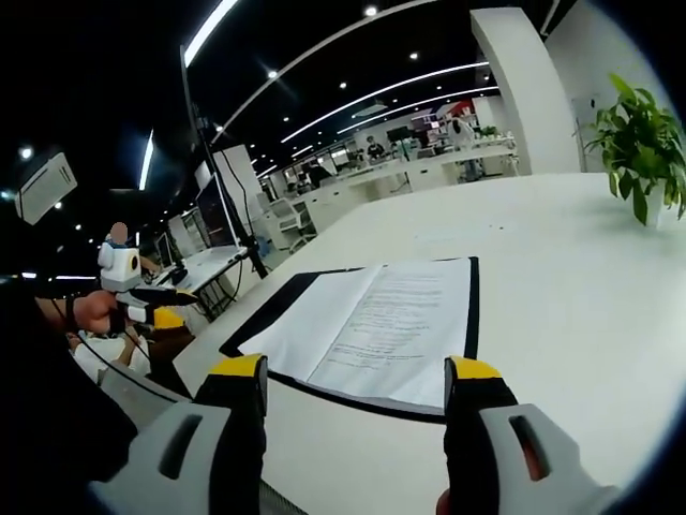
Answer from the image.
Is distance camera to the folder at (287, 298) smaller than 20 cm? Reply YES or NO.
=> NO
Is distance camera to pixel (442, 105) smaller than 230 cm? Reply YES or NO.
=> NO
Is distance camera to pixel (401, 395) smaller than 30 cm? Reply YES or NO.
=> YES
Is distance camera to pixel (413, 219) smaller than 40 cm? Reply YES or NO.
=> NO
